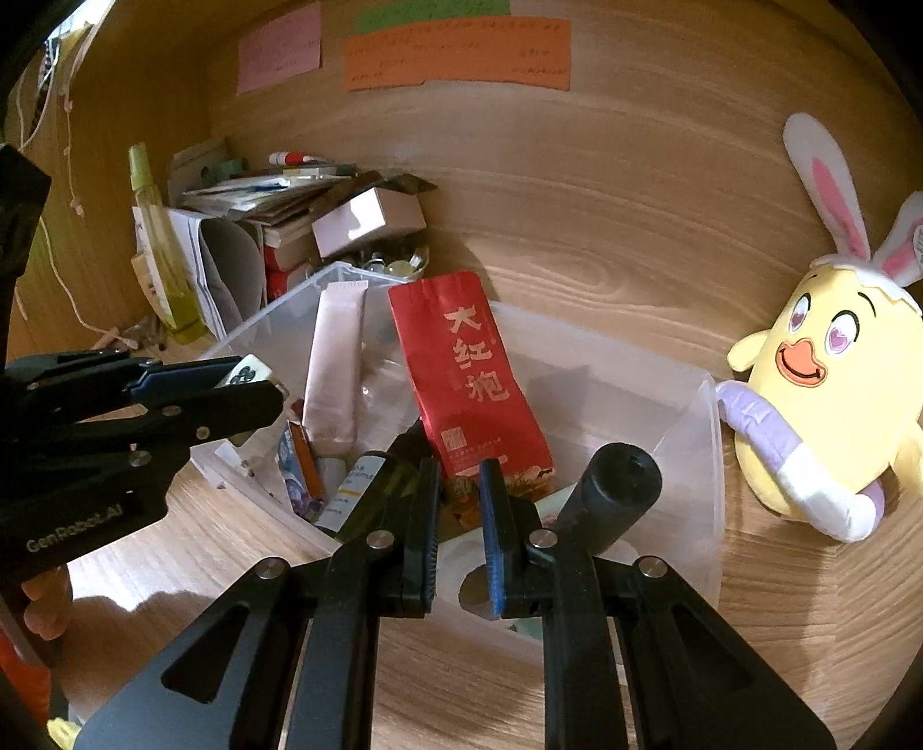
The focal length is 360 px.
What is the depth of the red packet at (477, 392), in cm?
19.4
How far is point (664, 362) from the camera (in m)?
0.175
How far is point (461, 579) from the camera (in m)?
0.128
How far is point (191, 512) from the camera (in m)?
0.173
